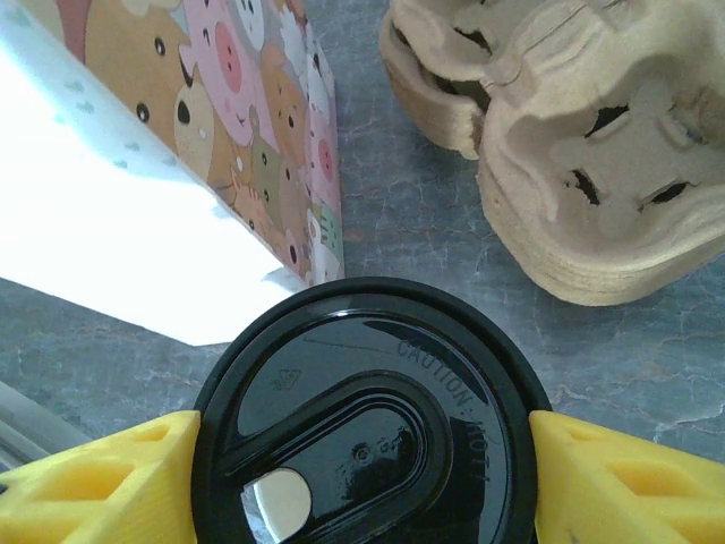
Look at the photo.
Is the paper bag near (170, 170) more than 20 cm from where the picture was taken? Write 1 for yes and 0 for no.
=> 0
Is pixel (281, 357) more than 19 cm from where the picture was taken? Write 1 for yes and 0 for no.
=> 0
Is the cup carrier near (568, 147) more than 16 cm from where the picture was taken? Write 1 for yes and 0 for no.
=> 1
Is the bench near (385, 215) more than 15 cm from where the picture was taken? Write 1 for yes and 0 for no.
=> 1
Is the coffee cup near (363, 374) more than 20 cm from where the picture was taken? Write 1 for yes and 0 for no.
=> 0
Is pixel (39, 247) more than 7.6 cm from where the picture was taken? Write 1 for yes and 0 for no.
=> 1
